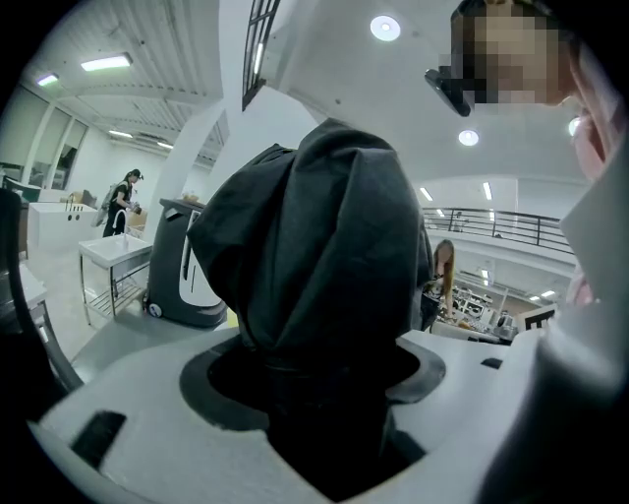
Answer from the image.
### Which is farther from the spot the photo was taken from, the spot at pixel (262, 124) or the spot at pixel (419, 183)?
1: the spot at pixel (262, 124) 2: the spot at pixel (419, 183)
2

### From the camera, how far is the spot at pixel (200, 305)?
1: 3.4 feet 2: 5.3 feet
1

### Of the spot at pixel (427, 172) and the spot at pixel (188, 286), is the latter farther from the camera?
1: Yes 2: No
2

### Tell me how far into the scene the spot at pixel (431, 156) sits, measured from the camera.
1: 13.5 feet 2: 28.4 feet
1

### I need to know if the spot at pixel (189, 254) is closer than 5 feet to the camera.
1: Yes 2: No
1

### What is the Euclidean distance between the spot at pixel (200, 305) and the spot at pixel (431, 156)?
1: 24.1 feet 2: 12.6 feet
1

